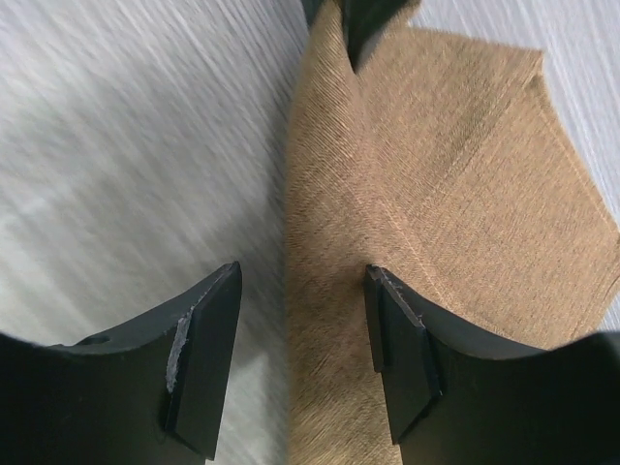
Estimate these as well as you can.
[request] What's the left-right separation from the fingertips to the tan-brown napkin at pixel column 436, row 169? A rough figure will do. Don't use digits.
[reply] right by seven centimetres
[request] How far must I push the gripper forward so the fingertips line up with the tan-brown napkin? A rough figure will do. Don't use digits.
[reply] seven centimetres
